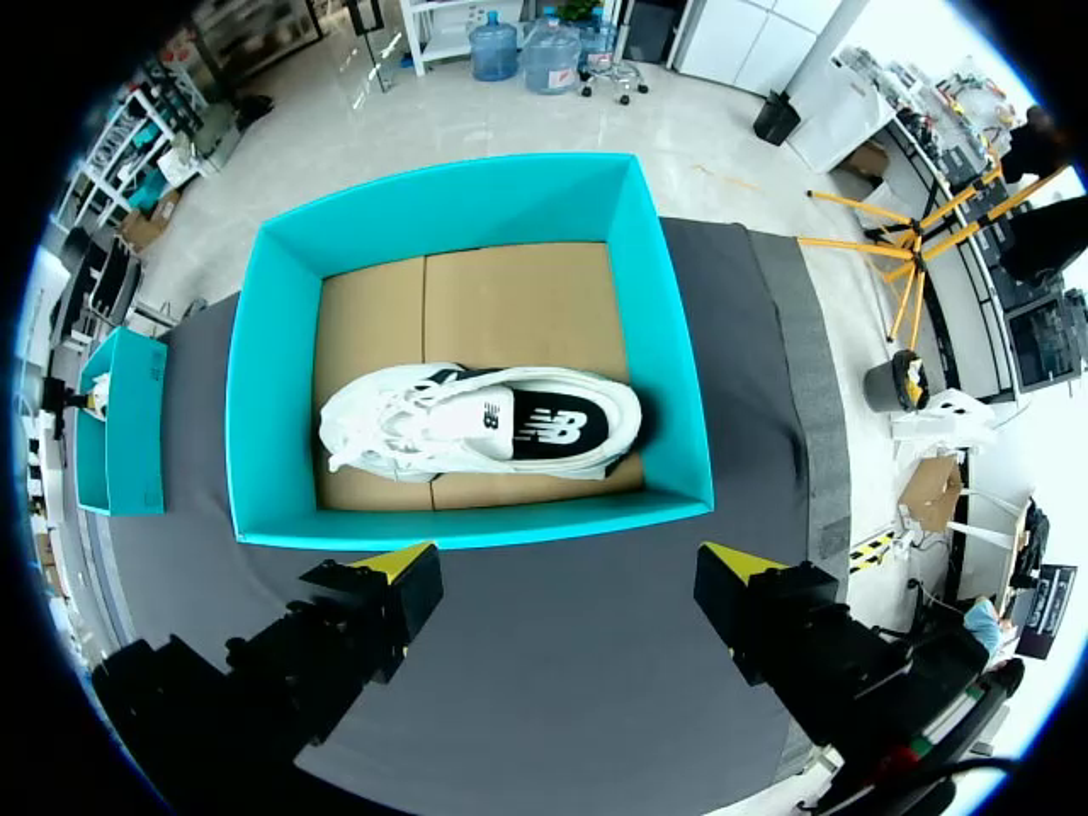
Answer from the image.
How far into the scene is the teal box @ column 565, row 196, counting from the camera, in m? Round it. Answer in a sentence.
Seen from the camera, the teal box @ column 565, row 196 lies at a depth of 0.29 meters.
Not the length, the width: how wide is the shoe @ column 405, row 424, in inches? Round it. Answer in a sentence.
The real-world width of the shoe @ column 405, row 424 is close to 3 inches.
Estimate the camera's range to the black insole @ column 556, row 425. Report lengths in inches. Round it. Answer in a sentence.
The distance between the lens and the black insole @ column 556, row 425 is 12 inches.
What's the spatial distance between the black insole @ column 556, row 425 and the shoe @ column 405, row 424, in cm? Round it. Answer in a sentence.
The 3D distance between the black insole @ column 556, row 425 and the shoe @ column 405, row 424 comes to 12 centimeters.
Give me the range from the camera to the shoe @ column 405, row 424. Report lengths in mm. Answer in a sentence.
The shoe @ column 405, row 424 has a depth from the camera of 255 millimeters.
